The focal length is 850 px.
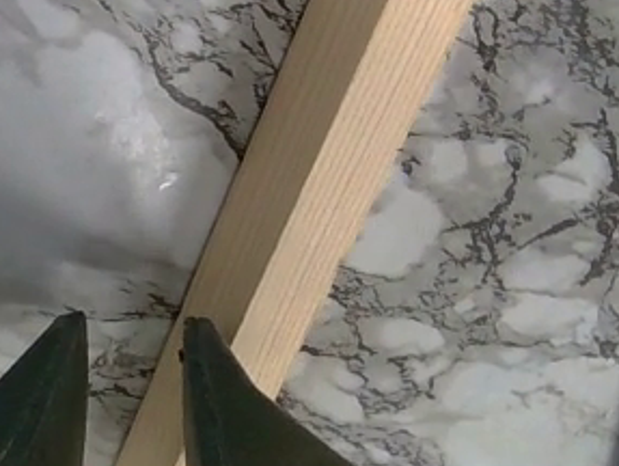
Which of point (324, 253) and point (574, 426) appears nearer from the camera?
point (324, 253)

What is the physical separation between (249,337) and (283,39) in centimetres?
5.1

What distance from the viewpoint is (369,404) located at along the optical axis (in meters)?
0.210

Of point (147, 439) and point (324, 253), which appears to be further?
point (147, 439)

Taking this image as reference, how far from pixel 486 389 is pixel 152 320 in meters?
0.101

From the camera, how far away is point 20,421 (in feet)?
0.304

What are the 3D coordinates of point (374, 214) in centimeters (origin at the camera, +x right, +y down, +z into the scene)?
(1.2, -0.4, 17.5)

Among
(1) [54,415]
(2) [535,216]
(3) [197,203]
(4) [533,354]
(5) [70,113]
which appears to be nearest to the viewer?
(1) [54,415]

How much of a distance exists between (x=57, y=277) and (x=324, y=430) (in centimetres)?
8.6

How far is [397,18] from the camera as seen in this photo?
0.124m

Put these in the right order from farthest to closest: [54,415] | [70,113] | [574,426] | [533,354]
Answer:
[574,426] > [533,354] > [70,113] > [54,415]

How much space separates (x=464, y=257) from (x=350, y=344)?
3.2 centimetres

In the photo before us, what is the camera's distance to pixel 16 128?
13.0 centimetres

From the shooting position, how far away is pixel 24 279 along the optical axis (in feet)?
0.481

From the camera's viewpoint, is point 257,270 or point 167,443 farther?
point 167,443

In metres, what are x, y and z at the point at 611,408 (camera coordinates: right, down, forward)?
(0.086, 0.051, 0.260)

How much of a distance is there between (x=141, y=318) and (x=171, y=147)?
0.037 metres

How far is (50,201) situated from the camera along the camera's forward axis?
0.140m

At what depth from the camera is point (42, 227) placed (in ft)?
0.467

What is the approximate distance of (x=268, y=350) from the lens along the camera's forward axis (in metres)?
0.148

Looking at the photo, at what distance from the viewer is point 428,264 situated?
19.1cm

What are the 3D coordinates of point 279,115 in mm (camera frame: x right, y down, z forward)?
(-5, -20, 143)
